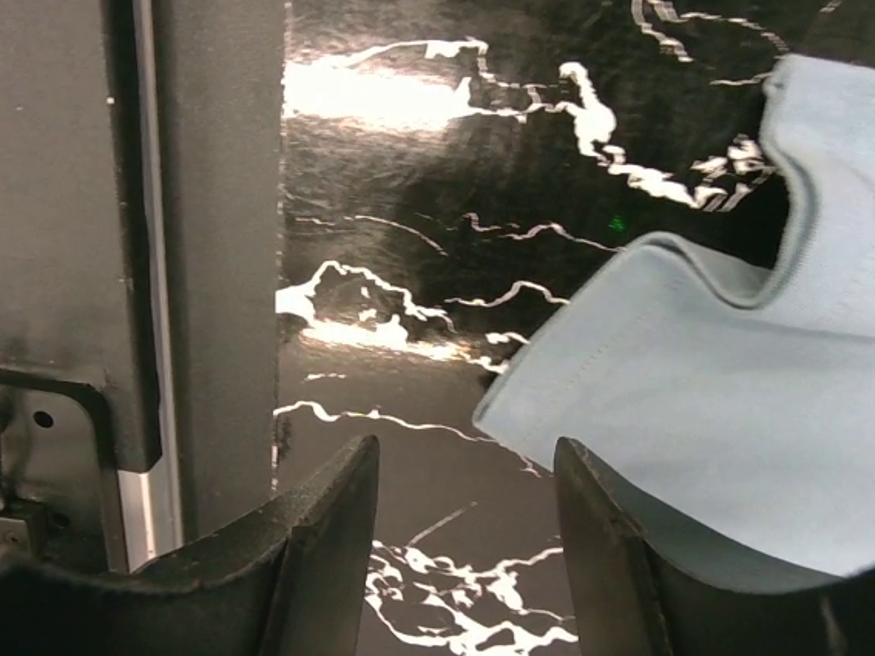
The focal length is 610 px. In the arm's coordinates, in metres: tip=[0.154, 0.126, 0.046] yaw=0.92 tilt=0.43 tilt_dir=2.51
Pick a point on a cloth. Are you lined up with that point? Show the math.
Cloth: pixel (778, 403)
Where the gripper would land: (466, 377)
Gap right in the picture ≈ 0.098 m
Gap up in the picture ≈ -0.008 m
Picture right, in the arm's axes = (cos(yaw), sin(yaw)) = (cos(0.92), sin(0.92)) = (0.606, 0.796)
Picture up, in the arm's axes = (-sin(yaw), cos(yaw)) = (-0.796, 0.606)
Move = gap right · picture right + gap up · picture up = 0.098 · (0.606, 0.796) + (-0.008) · (-0.796, 0.606) = (0.066, 0.073) m
New position = tip + move = (0.154, 0.126) + (0.066, 0.073) = (0.220, 0.199) m
Length of the move = √(0.066² + 0.073²) = 0.098 m
Lined up (within 0.02 m)? 0.098 ≥ 0.02, so no
